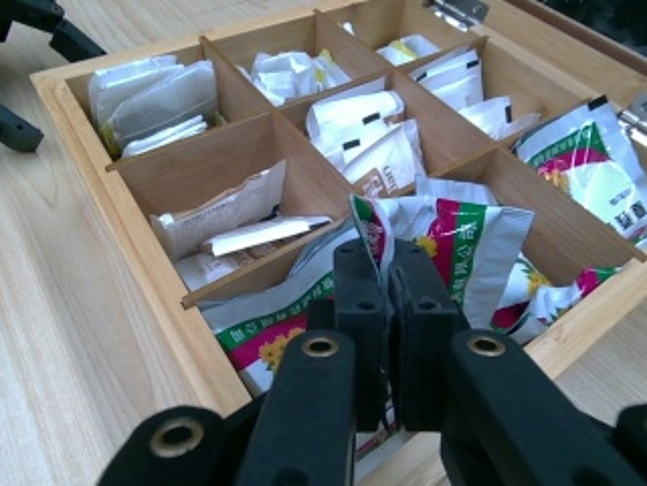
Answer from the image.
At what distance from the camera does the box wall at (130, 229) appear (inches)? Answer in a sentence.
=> In camera coordinates, the box wall at (130, 229) has a depth of 5.9 in.
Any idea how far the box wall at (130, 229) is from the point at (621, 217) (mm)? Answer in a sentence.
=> Measured point to point, the box wall at (130, 229) and the point at (621, 217) are 200 mm apart.
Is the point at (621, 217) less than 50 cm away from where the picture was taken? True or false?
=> True
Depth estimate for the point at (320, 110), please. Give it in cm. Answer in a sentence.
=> The distance between the lens and the point at (320, 110) is 20.1 cm.
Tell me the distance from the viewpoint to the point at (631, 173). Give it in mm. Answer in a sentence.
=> Along the camera's viewing axis, the point at (631, 173) is 194 mm out.
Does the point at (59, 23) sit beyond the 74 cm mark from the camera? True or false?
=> False
